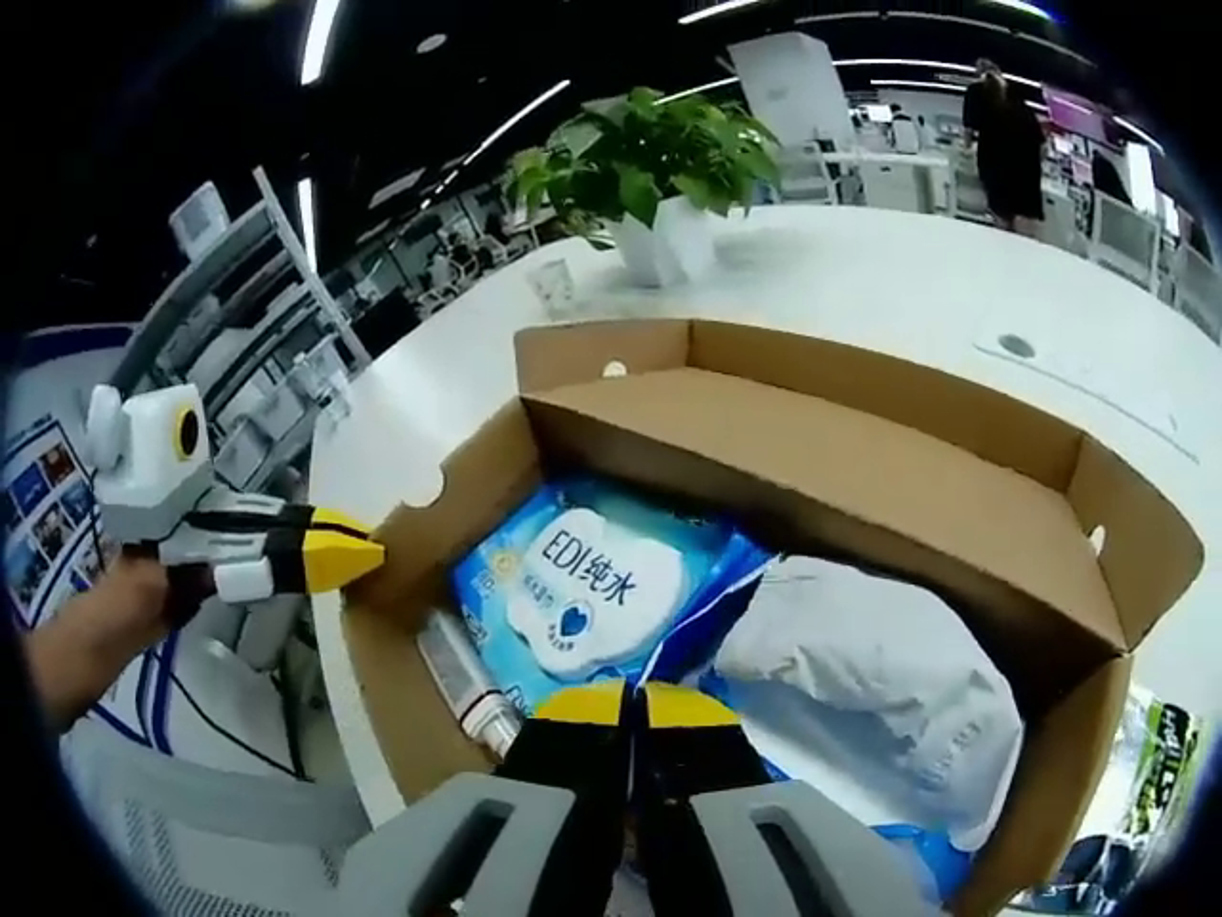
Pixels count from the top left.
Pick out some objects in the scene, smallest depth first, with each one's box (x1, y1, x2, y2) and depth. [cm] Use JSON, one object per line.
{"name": "white tube", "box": [416, 611, 521, 758], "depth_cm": 19.6}
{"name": "green potted plant", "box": [508, 88, 777, 287], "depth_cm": 34.8}
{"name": "white flower pot", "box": [609, 197, 716, 287], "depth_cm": 48.2}
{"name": "office chair", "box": [777, 141, 840, 206], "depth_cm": 203.8}
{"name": "office chair", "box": [416, 258, 474, 321], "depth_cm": 449.5}

